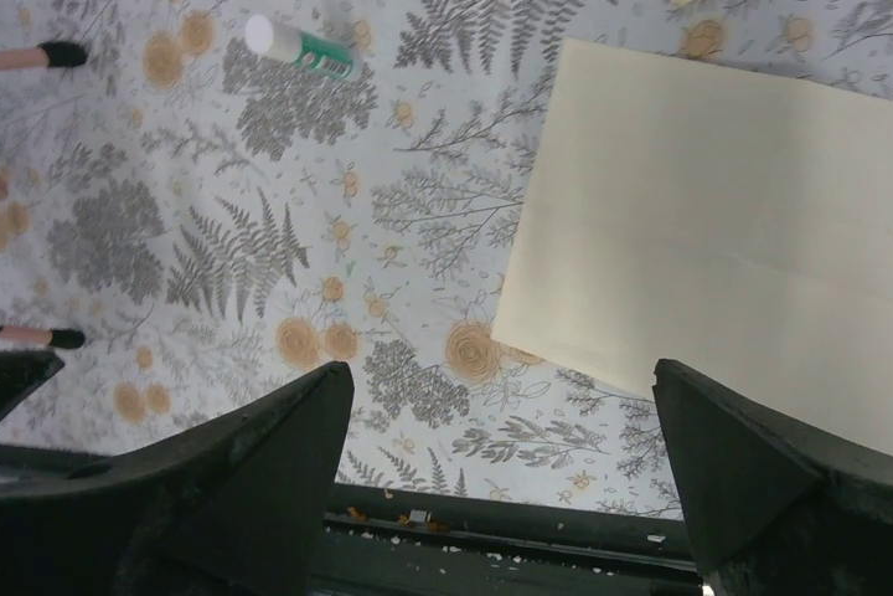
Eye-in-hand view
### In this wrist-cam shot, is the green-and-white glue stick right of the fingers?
no

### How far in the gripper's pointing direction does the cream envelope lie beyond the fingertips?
approximately 0.133m

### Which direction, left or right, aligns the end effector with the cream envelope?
right

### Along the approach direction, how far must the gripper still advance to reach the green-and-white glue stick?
approximately 0.203m

